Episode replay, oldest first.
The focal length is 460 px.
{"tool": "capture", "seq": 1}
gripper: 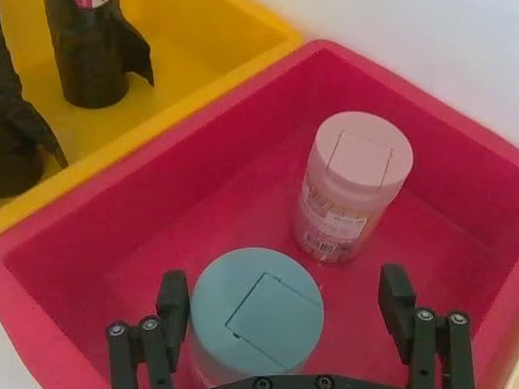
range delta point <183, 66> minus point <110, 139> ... 5.0 centimetres.
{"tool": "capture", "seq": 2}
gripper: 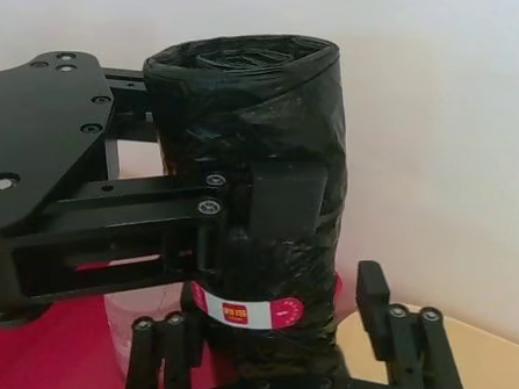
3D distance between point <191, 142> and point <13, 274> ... 4.5 centimetres.
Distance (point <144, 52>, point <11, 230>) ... 24.1 centimetres.
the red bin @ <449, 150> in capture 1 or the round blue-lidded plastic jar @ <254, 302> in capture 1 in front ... The round blue-lidded plastic jar.
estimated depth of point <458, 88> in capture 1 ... 26.9 centimetres.
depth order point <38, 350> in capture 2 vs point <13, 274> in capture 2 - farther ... Point <38, 350> in capture 2.
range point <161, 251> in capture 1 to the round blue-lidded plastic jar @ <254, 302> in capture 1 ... 11.3 centimetres.
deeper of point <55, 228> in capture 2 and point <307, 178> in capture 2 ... Point <307, 178> in capture 2.
